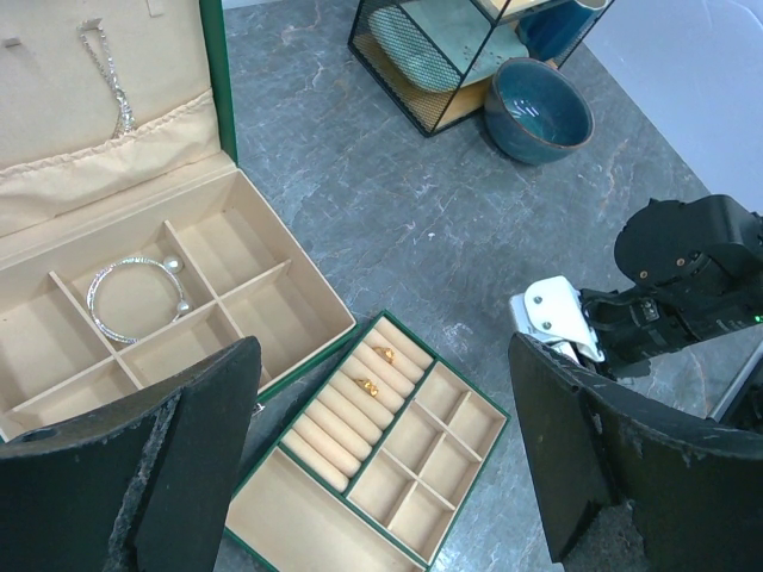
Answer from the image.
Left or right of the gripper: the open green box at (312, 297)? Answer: left
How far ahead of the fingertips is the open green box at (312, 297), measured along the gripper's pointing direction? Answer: approximately 0.170 m
